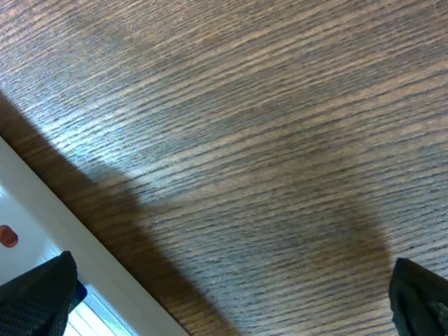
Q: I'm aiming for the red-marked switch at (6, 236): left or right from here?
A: left
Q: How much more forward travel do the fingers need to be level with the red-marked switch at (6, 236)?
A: approximately 0.8 cm
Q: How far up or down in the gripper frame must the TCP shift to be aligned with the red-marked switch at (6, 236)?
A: 0.6 cm up
